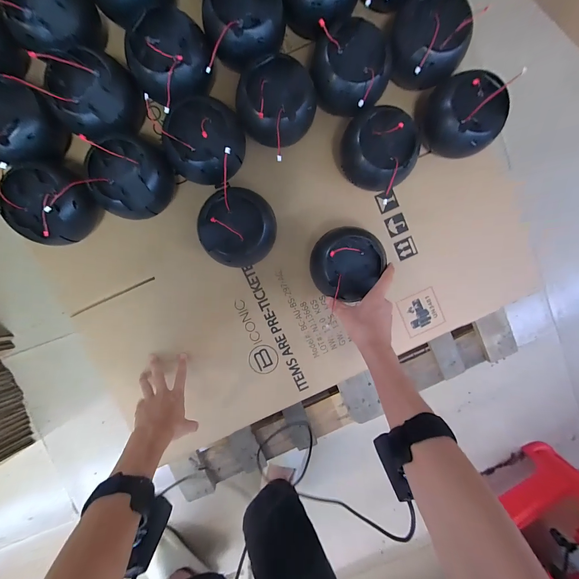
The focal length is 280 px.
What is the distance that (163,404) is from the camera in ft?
1.515

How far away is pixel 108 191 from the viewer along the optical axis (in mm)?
444

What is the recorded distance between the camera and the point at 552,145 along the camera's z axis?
77.5cm

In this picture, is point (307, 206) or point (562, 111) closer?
point (307, 206)

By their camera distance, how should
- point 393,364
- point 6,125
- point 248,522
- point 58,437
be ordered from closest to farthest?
point 393,364 < point 6,125 < point 248,522 < point 58,437

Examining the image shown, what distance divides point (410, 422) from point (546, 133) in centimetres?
91.1

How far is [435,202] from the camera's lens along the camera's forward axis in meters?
0.614

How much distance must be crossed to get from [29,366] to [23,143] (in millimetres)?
626

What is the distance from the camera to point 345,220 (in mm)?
545

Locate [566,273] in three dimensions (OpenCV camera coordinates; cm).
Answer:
(90.3, -5.2, 91.3)

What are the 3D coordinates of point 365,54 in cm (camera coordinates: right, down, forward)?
(12.2, -37.4, 44.5)

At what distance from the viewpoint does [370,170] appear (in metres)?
0.461

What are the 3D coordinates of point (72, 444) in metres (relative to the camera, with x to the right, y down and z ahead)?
(-0.601, 0.429, 0.776)

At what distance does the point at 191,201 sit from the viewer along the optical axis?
516mm

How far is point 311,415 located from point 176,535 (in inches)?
21.64

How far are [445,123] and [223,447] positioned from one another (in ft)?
2.727

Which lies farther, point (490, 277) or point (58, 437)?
point (58, 437)

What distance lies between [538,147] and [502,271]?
528mm

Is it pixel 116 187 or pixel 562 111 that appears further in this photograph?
pixel 562 111

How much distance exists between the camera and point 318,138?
1.779 feet

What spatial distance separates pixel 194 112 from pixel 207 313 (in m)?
0.346

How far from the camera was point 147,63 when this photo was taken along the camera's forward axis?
17.13 inches

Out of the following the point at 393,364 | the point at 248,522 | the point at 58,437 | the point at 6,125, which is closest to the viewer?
the point at 393,364
